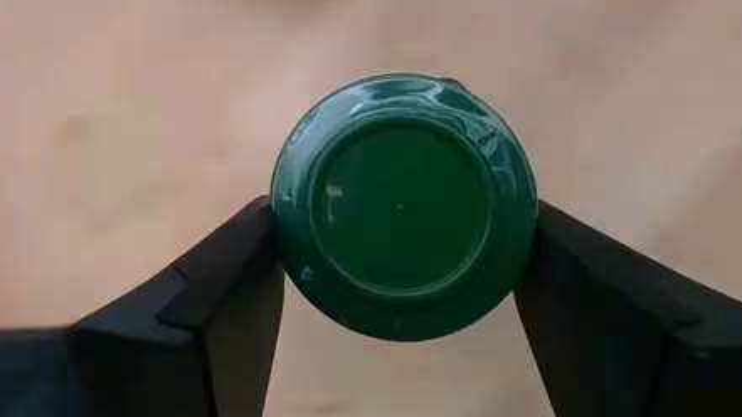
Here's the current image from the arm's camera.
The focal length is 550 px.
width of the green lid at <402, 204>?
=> 4.3 centimeters
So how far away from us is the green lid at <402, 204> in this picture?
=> 8.5 centimeters
